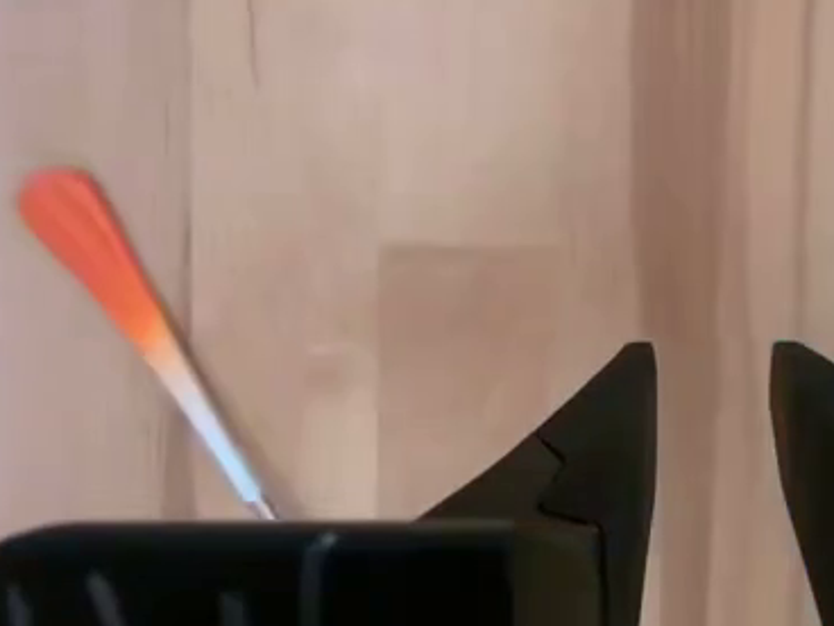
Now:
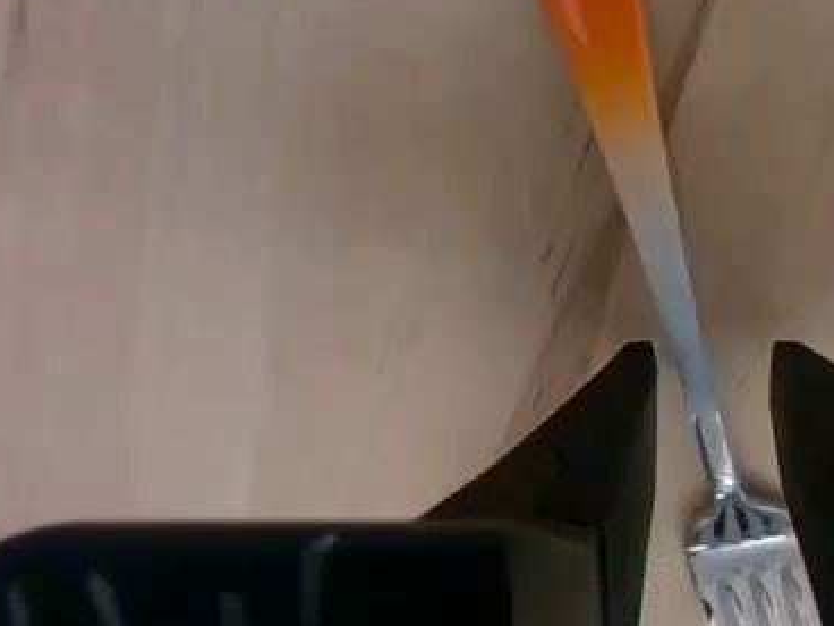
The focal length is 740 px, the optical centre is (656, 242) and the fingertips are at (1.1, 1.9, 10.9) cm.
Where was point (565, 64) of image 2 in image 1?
[111, 318]
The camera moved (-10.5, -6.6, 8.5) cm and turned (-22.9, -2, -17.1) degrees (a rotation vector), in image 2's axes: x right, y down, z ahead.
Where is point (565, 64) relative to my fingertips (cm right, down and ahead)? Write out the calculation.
In image 1: (111, 318)
Lens distortion: small
Corrected for the turn = (111, 318) rotated by (22.9, 2, 17.1) degrees = (153, -153)
Shift in x = 153 − 565 = -412 px
Pixels from centre = 153 − 656 = -503 px
Depth = (focal length × move right − pixels from centre × move ahead) / shift = (740 × (-10.5) − (-503) × 8.5) / (-412) = (-7770 − (-4275.5)) / (-412) = -3494.5 / (-412) = 8.5 cm
Right of the camera = (x − centre x) × depth / focal length = (565 − 656) × 8.5 / 740 = -1.0 cm
Down from the camera = (y − centre y) × depth / focal length = (64 − 242) × 8.5 / 740 = -2.0 cm
Offset = (right, down, depth) − fingertips = (-1.0, -2.0, 8.5) − (1.1, 1.9, 10.9) = (-2.1, -3.9, -2.4) cm
If I closed now, would that point be between the fingertips? no
